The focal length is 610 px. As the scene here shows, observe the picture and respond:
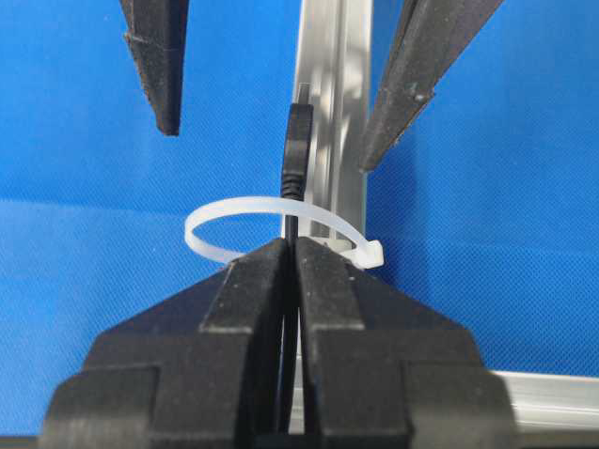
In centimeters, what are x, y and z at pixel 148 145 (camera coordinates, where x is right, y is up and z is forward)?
(-6.4, 3.4, 26.0)

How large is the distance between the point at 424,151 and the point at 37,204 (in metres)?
0.161

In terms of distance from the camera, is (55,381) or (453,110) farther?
(453,110)

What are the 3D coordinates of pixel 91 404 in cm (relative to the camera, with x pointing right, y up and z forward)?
(-2.4, -2.1, 6.9)

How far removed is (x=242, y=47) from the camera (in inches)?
11.12

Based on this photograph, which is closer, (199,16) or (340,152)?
(340,152)

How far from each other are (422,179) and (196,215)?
0.397 ft

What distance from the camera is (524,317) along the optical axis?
0.227 metres

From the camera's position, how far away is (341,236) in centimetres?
20.8

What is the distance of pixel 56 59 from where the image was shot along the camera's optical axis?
279 millimetres

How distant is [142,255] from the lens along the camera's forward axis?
0.238 m

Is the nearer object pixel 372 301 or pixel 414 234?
pixel 372 301

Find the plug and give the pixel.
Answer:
(298, 149)

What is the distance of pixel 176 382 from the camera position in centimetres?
7.3

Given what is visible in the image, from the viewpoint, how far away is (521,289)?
9.11 inches

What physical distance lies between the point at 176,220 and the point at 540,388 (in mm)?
145

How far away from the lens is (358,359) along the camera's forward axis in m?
0.078

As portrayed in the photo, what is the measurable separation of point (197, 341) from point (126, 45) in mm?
233
